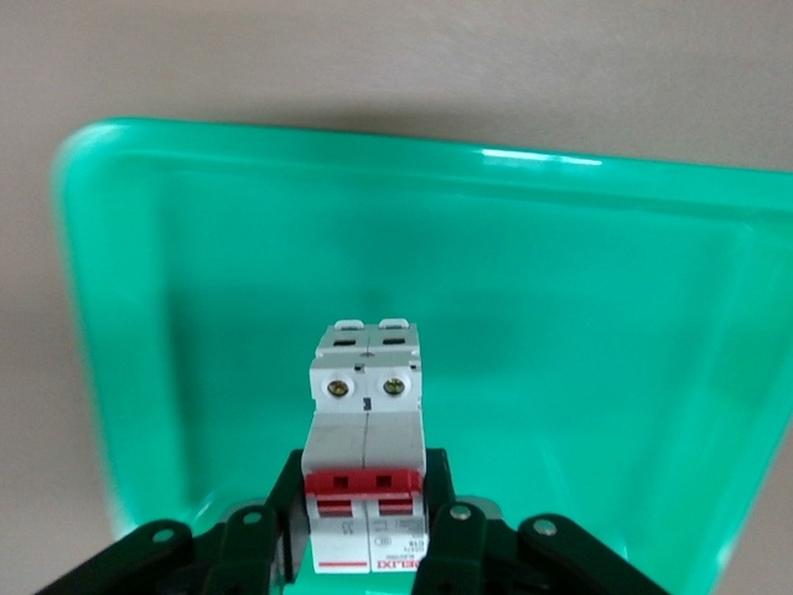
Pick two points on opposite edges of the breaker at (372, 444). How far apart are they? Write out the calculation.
Physical span ≈ 3.6 cm
Edges: (306, 447), (424, 443)
Span in pixels = √((424 − 306)² + (447 − 443)²) = 118 px
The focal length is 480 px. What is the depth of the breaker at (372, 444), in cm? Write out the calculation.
Depth = focal length × physical span ÷ span in pixels = 480 × 3.6 ÷ 118 = 14.6 cm
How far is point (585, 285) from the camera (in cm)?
23.7
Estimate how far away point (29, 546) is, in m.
0.325
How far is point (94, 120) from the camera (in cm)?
21.9
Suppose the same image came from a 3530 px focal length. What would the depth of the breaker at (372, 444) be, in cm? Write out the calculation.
Depth = focal length × physical span ÷ span in pixels = 3530 × 3.6 ÷ 118 = 107.7 cm
